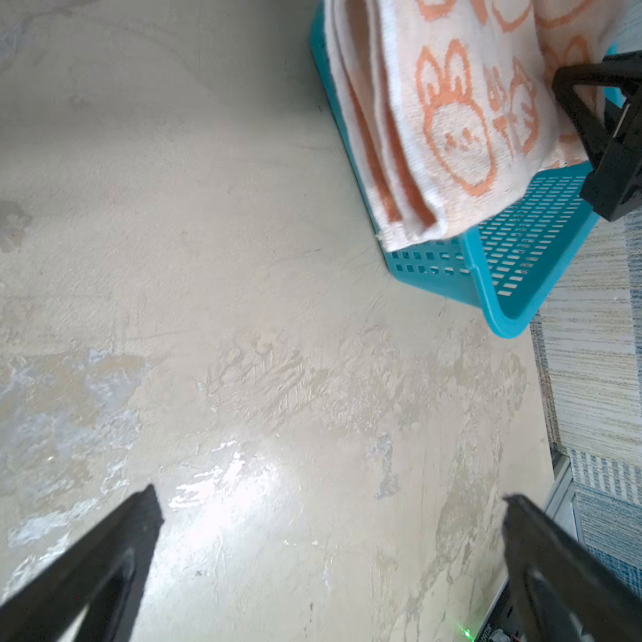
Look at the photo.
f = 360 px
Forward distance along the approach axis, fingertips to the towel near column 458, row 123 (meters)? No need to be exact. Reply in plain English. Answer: In the pointing direction, the distance still to close between the jaws and the towel near column 458, row 123 is 0.15 m.
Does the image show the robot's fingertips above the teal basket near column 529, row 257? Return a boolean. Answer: False.
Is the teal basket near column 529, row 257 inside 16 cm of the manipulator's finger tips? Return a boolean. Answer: false
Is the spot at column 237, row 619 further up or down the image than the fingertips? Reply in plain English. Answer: In the image, the spot at column 237, row 619 appears further down.
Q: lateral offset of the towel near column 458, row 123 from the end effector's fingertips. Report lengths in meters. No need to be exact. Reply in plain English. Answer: Taken left-right from the claw, the towel near column 458, row 123 is located 0.07 m to the right.
